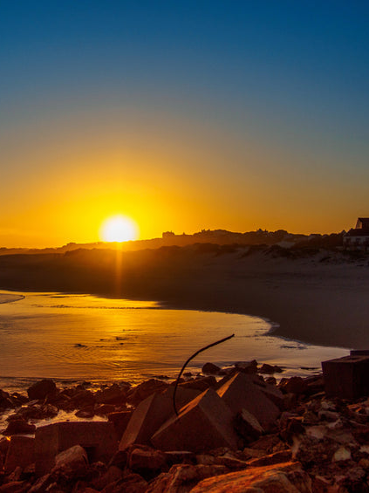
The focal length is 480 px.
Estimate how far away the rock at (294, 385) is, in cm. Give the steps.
Endpoints: (279, 384), (307, 387)
Physical span: about 36.5 cm
Span in pixels = sqrt((307 - 279)^2 + (387 - 384)^2) = 28 px
Depth = focal length * physical span / span in pixels = 480 * 36.5 / 28 = 625.7 cm
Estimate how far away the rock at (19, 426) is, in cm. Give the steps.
Endpoints: (3, 430), (35, 428)
Physical span: about 38.1 cm
Span in pixels = sqrt((35 - 3)^2 + (430 - 428)^2) = 32 px
Depth = focal length * physical span / span in pixels = 480 * 38.1 / 32 = 571.5 cm
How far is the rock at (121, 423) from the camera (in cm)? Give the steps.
Endpoints: (120, 411), (120, 438)
Physical span: about 29.5 cm
Span in pixels = 438 - 411 = 27 px
Depth = focal length * physical span / span in pixels = 480 * 29.5 / 27 = 524.4 cm
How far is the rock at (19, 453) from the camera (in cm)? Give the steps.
Endpoints: (12, 435), (12, 472)
Physical span: about 32.9 cm
Span in pixels = 472 - 435 = 37 px
Depth = focal length * physical span / span in pixels = 480 * 32.9 / 37 = 426.8 cm
